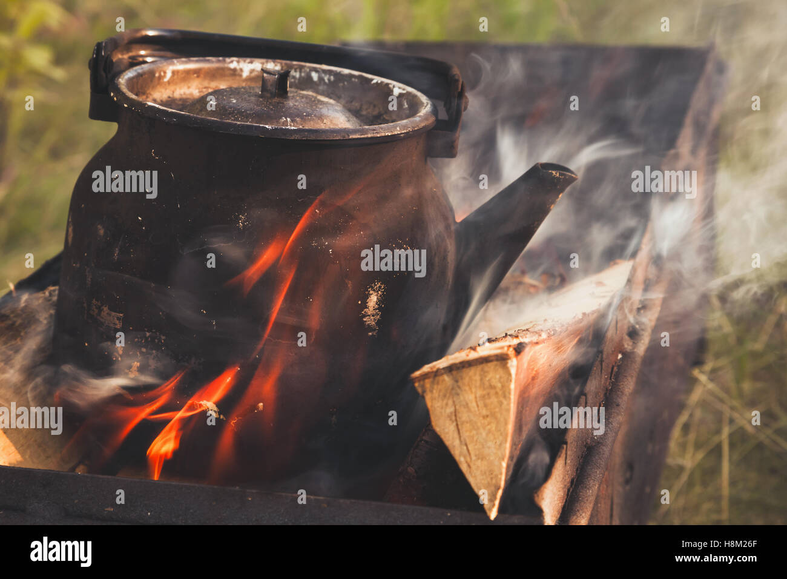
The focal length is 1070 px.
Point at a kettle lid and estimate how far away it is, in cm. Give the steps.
Position in the image: (275, 99)
Opposite edges: (109, 88), (435, 113)
Size in the image = sqrt((435 - 109)^2 + (113 - 88)^2) = 327 px
Real size ≈ 16.3 cm
Depth = focal length * real size / size in the image = 1070 * 16.3 / 327 = 53.3 cm
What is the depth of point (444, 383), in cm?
48.4
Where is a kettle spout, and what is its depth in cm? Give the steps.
Position in the image: (501, 235)
Opposite edges: (454, 327), (551, 163)
Size in the image = sqrt((551 - 454)^2 + (327 - 163)^2) = 191 px
Real size ≈ 9.9 cm
Depth = focal length * real size / size in the image = 1070 * 9.9 / 191 = 55.5 cm
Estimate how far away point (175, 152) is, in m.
0.48
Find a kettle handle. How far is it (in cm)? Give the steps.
Position in the image: (341, 57)
Opposite edges: (95, 50), (464, 88)
Size in the image = sqrt((464 - 95)^2 + (88 - 50)^2) = 371 px
Real size ≈ 20.0 cm
Depth = focal length * real size / size in the image = 1070 * 20.0 / 371 = 57.7 cm
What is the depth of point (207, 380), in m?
0.49
